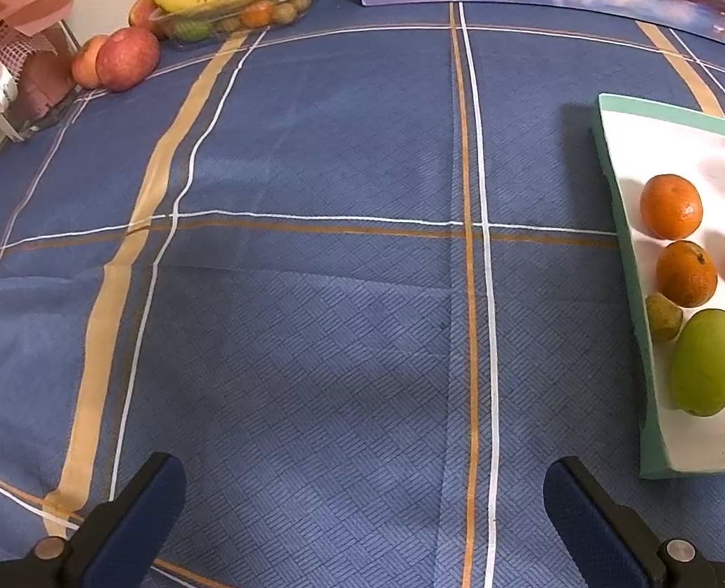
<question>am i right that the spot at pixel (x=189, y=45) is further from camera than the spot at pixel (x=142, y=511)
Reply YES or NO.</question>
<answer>YES</answer>
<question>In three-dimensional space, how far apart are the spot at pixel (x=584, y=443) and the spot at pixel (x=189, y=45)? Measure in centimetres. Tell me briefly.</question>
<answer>Around 52.5 cm, point to point.</answer>
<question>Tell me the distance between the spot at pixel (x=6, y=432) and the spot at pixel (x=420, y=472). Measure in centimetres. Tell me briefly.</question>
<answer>That's roughly 28.6 cm.</answer>
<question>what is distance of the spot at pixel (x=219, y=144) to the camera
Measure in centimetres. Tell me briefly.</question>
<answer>The camera is 29.8 cm from the spot at pixel (x=219, y=144).</answer>
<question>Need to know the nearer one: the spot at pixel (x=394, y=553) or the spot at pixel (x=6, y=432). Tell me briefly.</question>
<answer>The spot at pixel (x=394, y=553), by the look of it.</answer>
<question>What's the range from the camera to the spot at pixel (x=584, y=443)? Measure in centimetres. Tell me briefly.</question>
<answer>Around 16.8 cm.</answer>
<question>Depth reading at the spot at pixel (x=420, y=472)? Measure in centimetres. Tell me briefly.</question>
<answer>It's roughly 17.6 cm from the lens.</answer>
